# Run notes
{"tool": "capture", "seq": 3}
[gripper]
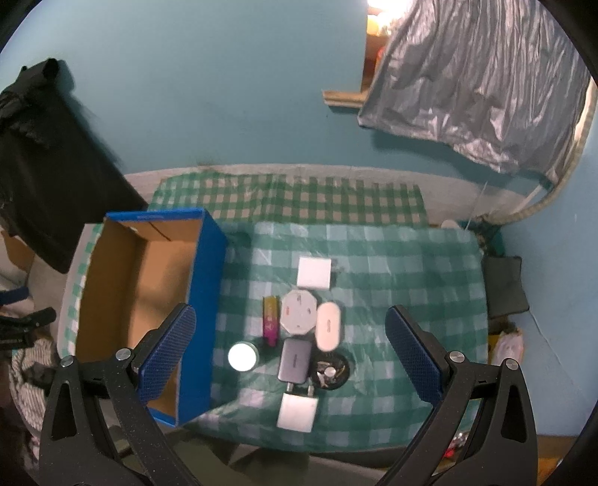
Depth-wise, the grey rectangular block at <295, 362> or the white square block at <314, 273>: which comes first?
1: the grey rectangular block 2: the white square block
1
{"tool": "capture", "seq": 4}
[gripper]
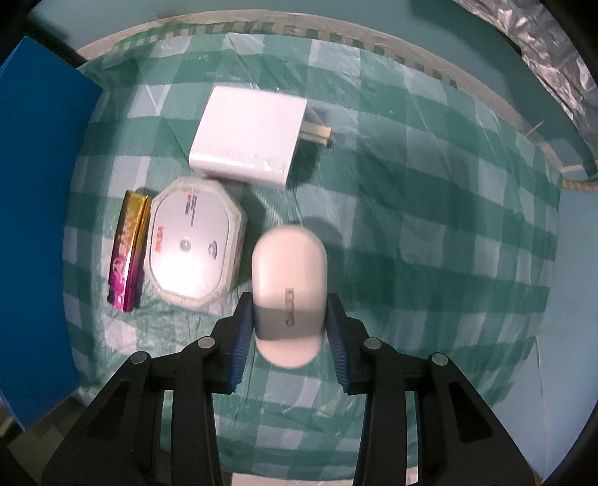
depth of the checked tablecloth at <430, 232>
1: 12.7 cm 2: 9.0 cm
1
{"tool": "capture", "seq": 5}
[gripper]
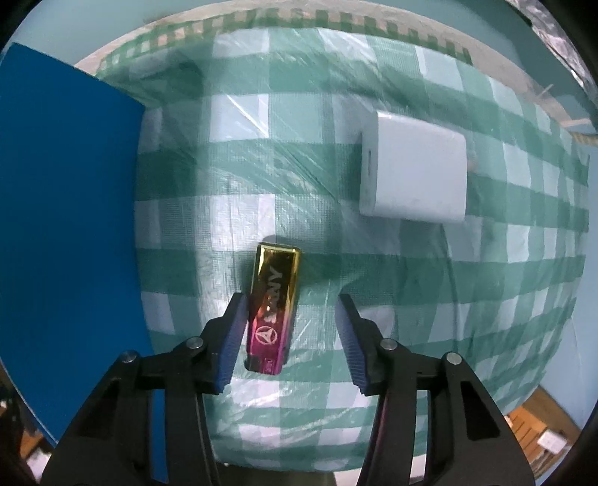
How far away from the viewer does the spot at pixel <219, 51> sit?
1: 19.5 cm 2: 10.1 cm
2
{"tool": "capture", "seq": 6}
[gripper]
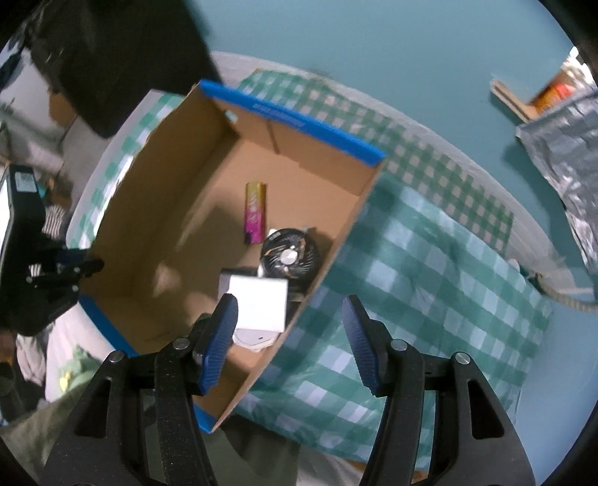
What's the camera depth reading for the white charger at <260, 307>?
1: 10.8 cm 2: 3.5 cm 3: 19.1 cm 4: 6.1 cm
3
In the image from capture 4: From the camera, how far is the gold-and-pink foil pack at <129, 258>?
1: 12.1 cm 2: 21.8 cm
1
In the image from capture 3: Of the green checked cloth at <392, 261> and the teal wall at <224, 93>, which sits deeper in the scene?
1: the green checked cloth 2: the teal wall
2
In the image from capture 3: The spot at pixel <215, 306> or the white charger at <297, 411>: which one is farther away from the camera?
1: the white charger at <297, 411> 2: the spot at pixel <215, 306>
2
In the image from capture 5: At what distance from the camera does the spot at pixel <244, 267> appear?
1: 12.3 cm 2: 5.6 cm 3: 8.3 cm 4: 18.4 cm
1
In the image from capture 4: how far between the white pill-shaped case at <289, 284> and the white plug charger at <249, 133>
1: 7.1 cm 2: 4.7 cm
1
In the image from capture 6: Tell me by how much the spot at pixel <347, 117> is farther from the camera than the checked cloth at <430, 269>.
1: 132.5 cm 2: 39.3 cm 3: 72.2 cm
2
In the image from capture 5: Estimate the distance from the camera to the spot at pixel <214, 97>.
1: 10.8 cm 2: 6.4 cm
1
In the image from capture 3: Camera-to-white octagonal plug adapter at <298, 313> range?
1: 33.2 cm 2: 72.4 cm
1
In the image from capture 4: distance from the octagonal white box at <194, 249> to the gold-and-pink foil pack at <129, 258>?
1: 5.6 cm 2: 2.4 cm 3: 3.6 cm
1
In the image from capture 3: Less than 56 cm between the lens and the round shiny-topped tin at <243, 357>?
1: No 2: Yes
2
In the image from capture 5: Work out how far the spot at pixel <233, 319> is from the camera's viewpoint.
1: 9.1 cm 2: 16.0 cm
1
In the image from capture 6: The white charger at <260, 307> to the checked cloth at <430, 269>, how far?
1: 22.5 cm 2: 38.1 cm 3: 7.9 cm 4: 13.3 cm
1
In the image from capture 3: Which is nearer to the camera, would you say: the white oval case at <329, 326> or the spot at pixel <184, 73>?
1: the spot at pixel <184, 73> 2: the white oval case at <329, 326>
2
